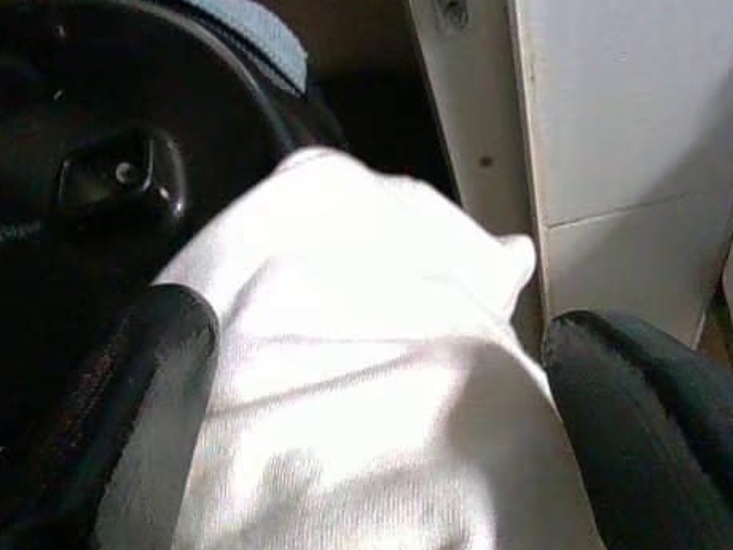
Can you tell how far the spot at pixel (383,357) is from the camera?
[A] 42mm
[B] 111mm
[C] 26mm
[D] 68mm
B
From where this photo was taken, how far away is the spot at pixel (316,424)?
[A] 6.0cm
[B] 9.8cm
B
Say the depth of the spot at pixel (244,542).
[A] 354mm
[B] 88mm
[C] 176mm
B
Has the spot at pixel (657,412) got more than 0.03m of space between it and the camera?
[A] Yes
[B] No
A
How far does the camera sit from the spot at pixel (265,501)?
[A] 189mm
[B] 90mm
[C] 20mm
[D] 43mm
B
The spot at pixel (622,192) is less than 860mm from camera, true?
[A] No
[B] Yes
B
